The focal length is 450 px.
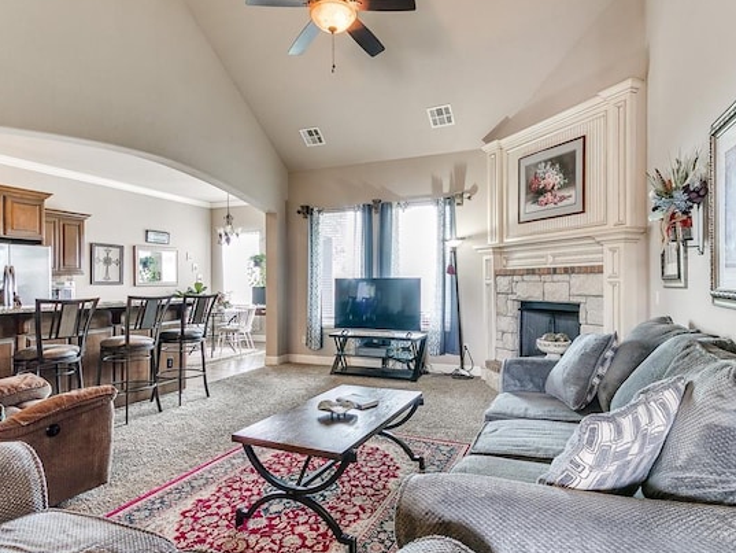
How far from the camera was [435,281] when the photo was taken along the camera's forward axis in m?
6.06

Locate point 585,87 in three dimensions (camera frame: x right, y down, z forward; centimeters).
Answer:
(218, -189, 455)

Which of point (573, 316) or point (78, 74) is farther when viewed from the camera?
point (573, 316)

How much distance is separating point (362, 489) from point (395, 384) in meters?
2.77

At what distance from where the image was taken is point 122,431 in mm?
3699

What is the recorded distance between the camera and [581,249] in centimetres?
436

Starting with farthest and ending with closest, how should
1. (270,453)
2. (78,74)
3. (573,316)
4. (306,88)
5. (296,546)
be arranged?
1. (306,88)
2. (573,316)
3. (78,74)
4. (270,453)
5. (296,546)

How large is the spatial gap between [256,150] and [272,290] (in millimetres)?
2030

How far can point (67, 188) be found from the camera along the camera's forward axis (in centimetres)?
711

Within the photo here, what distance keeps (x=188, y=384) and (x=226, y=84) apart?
12.2ft

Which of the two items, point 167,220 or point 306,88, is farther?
point 167,220

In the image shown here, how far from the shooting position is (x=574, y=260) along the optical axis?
4.44 metres

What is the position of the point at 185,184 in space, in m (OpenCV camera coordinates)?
(-3.23, -1.62, 7.97)

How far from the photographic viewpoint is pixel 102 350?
164 inches

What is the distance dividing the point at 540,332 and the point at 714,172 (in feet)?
9.18

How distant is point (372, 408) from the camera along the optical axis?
273 cm

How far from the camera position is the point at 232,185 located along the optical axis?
224 inches

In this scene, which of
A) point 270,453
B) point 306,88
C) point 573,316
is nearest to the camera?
point 270,453

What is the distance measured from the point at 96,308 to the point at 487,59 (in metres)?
4.64

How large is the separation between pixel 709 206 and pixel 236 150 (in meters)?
4.99

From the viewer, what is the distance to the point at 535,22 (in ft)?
14.8

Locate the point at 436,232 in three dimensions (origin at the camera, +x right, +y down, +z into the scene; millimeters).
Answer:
(916, -586, 6053)

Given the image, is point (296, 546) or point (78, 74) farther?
point (78, 74)
